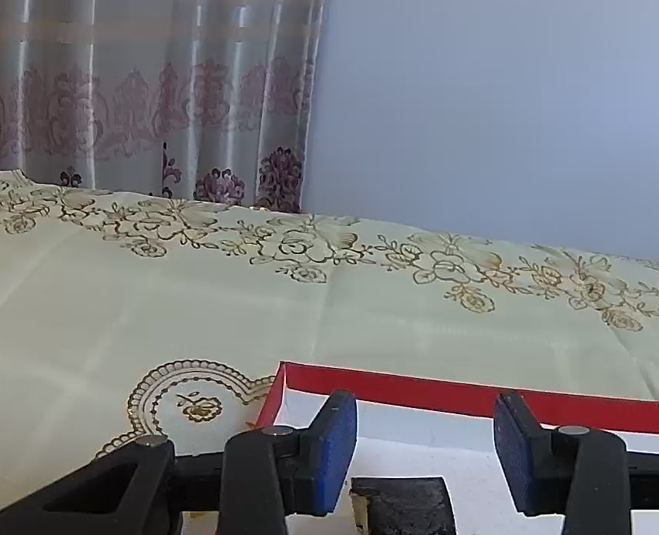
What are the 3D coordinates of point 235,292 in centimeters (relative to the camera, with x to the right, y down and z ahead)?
(-6.2, 1.6, 37.7)

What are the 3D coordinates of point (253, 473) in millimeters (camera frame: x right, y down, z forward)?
(-13, 32, 86)

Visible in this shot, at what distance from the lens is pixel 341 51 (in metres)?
1.143

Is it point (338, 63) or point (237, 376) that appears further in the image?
point (338, 63)

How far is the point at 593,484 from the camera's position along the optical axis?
7.6 cm

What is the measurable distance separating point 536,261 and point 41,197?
457 mm

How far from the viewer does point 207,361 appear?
1.013 feet

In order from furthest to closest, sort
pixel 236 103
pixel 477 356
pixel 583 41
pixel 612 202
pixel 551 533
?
pixel 236 103
pixel 612 202
pixel 583 41
pixel 477 356
pixel 551 533

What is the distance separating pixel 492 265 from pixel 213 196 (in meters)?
0.776

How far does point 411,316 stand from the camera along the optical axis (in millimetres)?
371

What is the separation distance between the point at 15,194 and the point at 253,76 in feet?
2.315

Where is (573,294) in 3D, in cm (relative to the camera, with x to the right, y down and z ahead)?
(19.3, 2.2, 42.8)

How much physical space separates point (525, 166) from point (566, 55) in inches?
9.01

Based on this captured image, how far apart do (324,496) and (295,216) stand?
414 millimetres

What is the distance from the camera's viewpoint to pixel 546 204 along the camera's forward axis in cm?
104.4

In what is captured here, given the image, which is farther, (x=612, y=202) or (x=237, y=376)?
(x=612, y=202)

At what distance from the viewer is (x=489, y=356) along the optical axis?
0.338 metres

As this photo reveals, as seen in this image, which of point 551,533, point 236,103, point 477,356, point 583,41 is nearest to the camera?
point 551,533

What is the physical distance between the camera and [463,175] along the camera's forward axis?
1104mm

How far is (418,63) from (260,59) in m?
0.316

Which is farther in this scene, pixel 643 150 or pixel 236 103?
pixel 236 103

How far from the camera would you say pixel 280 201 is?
1.286m

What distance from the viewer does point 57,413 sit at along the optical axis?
0.831 feet
